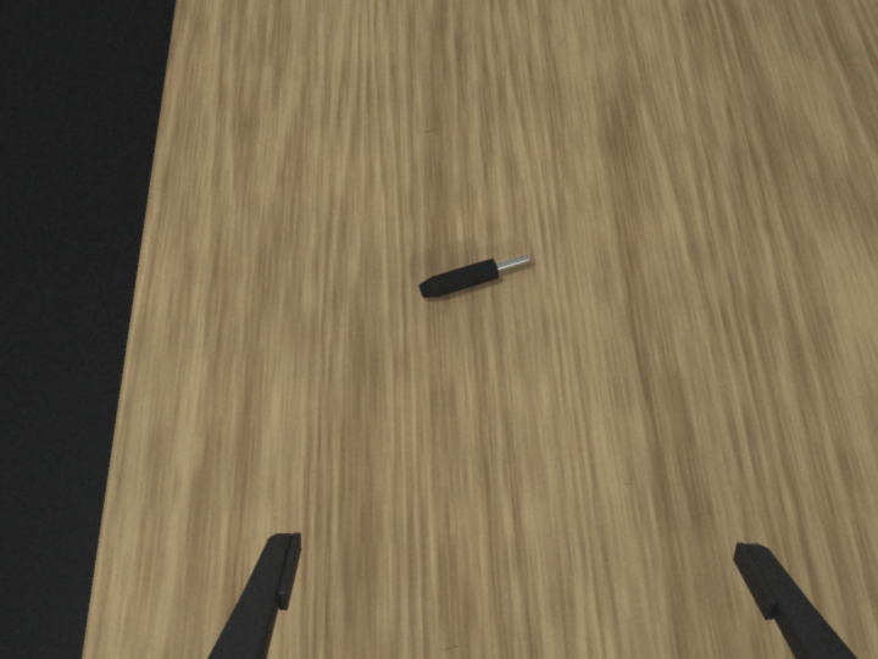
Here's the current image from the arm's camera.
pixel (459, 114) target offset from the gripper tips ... left 0.2 centimetres, up 4.0 centimetres and forward 31.4 centimetres
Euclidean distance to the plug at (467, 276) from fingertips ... 22.7 centimetres
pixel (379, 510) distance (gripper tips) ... 18.4 centimetres
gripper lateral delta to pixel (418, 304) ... left 2.4 centimetres
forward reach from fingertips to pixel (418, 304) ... 22.4 centimetres
